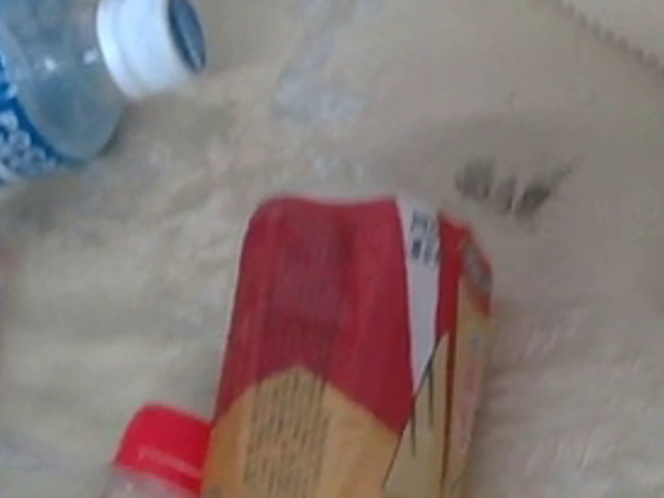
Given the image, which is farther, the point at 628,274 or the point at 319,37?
the point at 319,37

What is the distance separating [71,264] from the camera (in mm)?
313

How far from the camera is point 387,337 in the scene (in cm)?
20.6

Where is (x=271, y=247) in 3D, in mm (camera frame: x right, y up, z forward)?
(-13, 0, 221)

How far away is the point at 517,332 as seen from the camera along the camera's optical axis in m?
0.255

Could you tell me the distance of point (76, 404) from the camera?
0.292 metres

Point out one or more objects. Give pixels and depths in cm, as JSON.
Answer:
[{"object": "red-labelled bottle", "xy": [348, 426], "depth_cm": 20.1}]

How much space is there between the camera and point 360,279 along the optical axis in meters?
0.210

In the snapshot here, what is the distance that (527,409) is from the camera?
246mm

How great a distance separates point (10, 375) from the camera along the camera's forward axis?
0.997ft

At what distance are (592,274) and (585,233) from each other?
1.2 cm

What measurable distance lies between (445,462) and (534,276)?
7.1 centimetres

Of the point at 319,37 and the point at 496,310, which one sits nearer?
the point at 496,310

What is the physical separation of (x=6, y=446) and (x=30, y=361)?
0.055m

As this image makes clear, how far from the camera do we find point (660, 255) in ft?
0.818

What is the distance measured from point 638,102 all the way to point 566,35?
0.108ft

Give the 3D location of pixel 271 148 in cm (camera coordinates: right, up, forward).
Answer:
(-1.8, 3.1, 30.5)

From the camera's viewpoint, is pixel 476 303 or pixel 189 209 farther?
pixel 189 209
